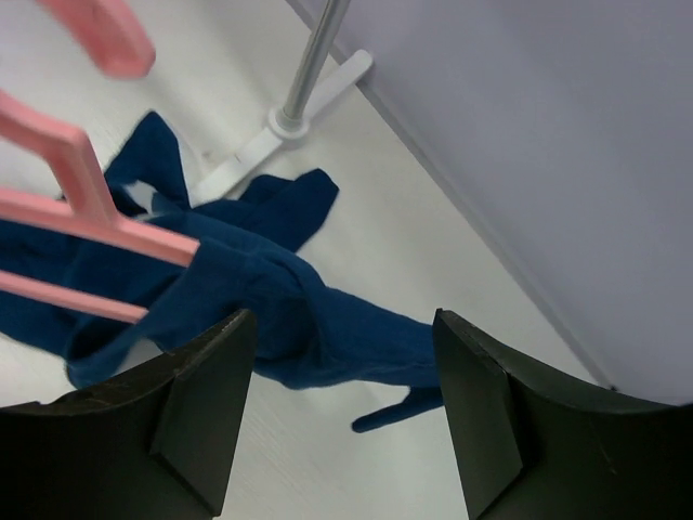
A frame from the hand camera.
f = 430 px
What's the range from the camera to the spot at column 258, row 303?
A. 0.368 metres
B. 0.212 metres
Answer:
B.
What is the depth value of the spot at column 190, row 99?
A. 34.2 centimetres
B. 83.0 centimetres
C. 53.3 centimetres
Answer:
C.
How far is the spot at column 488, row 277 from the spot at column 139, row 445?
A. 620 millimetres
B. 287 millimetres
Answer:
A.
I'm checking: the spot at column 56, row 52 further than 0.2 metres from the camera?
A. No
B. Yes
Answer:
B.
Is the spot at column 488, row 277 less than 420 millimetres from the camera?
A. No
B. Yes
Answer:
A.
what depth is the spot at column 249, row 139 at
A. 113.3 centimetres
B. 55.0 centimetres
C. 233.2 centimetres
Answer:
B.
